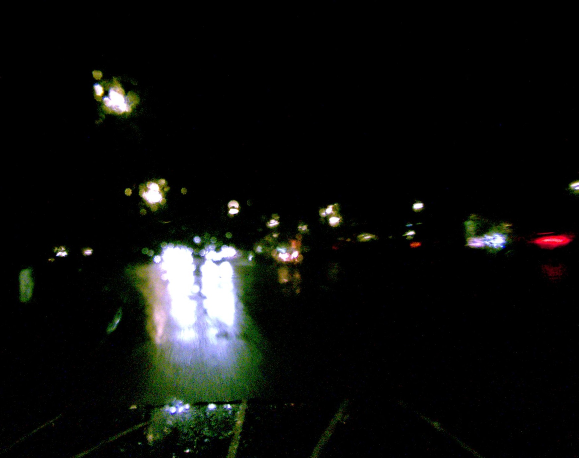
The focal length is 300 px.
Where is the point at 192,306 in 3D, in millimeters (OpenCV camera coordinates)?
(-2767, 2207, 8245)

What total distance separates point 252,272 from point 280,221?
992 inches

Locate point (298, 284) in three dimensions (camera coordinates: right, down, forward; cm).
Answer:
(34, 218, 1209)

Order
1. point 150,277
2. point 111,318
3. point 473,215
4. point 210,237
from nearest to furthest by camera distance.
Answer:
1. point 111,318
2. point 473,215
3. point 150,277
4. point 210,237

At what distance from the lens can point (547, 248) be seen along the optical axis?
1782 centimetres

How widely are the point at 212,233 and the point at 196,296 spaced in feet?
186

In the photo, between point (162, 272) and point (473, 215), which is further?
point (162, 272)

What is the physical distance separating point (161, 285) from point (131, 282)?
2.90 m

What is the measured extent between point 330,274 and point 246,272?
5.44 m

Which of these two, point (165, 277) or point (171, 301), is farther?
point (165, 277)

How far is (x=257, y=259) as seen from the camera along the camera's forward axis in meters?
22.0

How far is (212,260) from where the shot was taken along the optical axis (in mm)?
31046

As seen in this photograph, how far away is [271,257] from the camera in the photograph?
20.8m

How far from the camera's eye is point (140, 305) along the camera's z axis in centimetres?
880

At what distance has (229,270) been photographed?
1919 cm

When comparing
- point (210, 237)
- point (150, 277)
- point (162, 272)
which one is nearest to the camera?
point (150, 277)

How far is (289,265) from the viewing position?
68.2ft

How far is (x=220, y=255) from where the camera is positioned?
31.0 meters

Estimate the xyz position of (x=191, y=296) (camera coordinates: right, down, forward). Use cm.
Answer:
(-340, 234, 1004)

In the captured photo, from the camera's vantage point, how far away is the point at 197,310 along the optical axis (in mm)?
7741

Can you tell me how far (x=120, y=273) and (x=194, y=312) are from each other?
16.2m

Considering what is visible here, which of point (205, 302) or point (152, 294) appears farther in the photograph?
point (152, 294)

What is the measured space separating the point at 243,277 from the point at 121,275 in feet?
32.6
